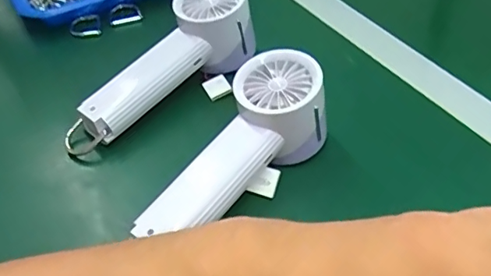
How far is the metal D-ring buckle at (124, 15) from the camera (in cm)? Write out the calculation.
Opposite edges: (109, 23), (143, 16)
True size ≈ 3.4 cm
Size in pixels = √((143 − 109)² + (23 − 16)²) = 35 px
Focal length ≈ 510 px
Depth = focal length × true size ÷ size in pixels = 510 × 3.4 ÷ 35 = 49.5 cm
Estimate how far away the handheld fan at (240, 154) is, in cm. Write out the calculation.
Opposite edges: (294, 49), (169, 232)
True size ≈ 15.8 cm
Size in pixels = √((294 − 169)² + (232 − 49)²) = 222 px
Depth = focal length × true size ÷ size in pixels = 510 × 15.8 ÷ 222 = 36.3 cm
